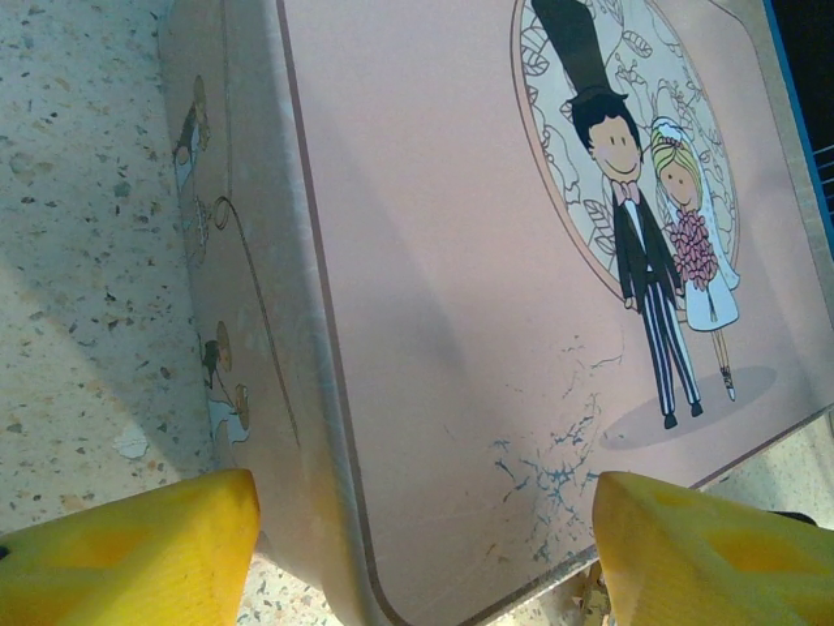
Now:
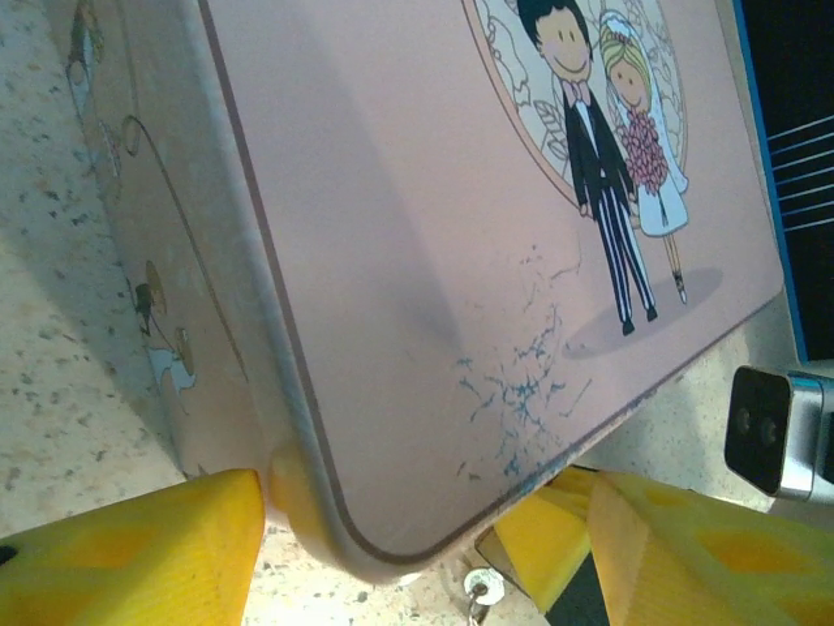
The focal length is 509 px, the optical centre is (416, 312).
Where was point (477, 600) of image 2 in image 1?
out of view
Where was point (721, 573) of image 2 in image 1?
on the gripper
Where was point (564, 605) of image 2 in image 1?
out of view
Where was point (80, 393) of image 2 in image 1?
hidden
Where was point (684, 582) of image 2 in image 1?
on the gripper
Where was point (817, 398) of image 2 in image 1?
out of view
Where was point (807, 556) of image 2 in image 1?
on the gripper
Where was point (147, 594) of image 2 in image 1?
on the gripper
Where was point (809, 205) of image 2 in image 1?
out of view
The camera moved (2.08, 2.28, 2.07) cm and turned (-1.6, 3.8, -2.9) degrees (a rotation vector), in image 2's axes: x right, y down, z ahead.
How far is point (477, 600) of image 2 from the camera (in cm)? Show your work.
Match in image 1: out of view, so can't triangulate
Depth by eye ≈ 19.7 cm
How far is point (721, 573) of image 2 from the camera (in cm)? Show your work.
Match in image 1: it moves with the camera, so can't triangulate
Depth by eye ≈ 6.0 cm
